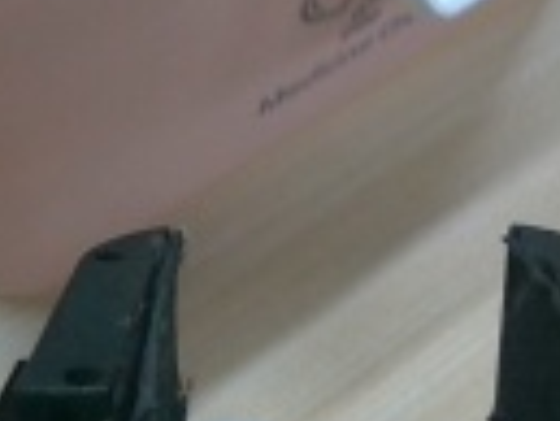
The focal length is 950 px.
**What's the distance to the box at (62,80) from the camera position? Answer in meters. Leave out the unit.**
0.149

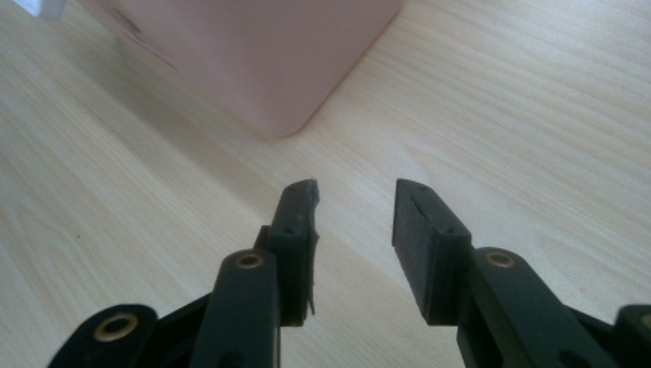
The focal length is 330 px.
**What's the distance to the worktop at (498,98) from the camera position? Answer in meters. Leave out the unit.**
0.202

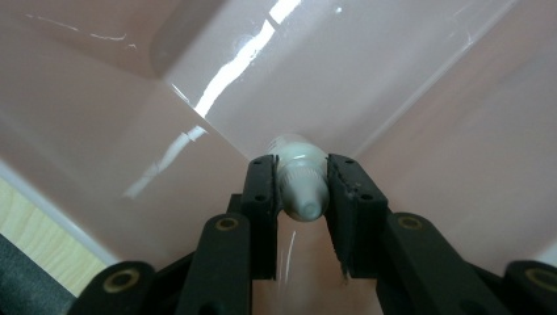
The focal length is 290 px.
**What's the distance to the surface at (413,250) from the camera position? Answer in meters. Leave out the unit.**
0.060

